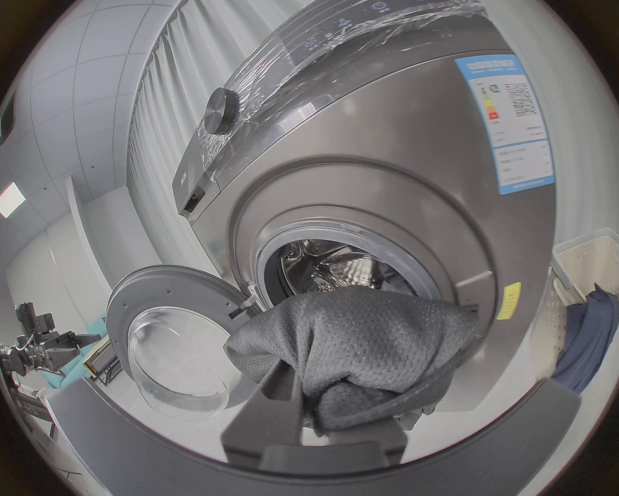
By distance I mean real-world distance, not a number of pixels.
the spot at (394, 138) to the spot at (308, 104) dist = 80 millimeters.
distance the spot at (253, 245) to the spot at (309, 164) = 173 millimeters.
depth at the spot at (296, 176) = 174 millimeters.
